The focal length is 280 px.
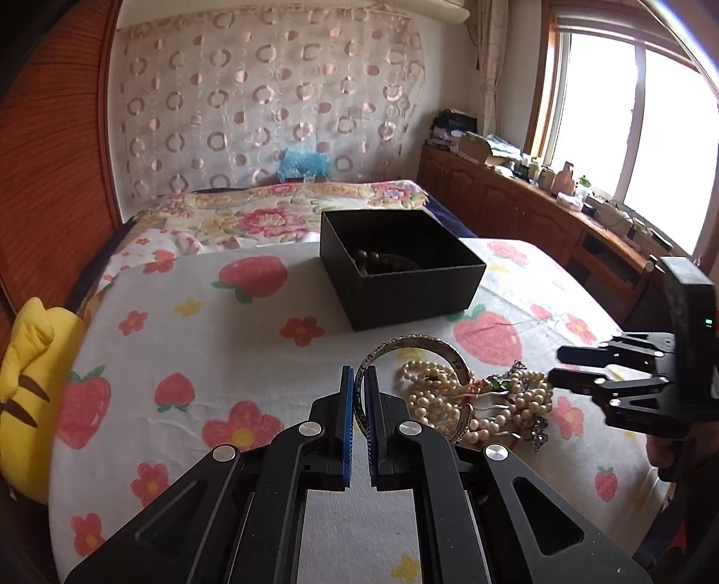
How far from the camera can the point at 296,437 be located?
0.073 m

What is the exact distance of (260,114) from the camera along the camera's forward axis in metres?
1.485

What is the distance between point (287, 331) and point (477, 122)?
2313 mm

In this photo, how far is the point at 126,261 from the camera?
0.601m

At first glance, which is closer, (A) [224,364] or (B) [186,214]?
(A) [224,364]

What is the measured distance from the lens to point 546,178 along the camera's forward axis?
1325 millimetres

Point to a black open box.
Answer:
(400, 265)

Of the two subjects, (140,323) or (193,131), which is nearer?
(140,323)

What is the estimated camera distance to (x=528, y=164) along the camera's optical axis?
4.739ft

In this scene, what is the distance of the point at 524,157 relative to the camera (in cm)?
144.3

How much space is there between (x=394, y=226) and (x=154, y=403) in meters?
0.302

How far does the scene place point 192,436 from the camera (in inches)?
5.62

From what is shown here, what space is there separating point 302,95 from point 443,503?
213.6cm

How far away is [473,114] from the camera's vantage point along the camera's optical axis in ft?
5.657

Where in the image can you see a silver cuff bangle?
(418, 348)

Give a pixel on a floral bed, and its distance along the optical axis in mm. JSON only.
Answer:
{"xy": [279, 211], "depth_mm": 1086}

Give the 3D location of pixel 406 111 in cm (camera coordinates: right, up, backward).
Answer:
(37.1, 151.2, -174.4)

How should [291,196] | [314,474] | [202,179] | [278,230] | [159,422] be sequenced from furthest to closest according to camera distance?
[202,179] → [291,196] → [278,230] → [159,422] → [314,474]

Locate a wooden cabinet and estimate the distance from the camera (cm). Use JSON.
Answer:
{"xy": [530, 207], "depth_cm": 122.8}

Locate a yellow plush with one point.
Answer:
(32, 355)

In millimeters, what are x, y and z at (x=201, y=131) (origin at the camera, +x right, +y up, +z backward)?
(-1086, 1197, -1390)

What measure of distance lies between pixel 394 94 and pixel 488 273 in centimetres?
201.4
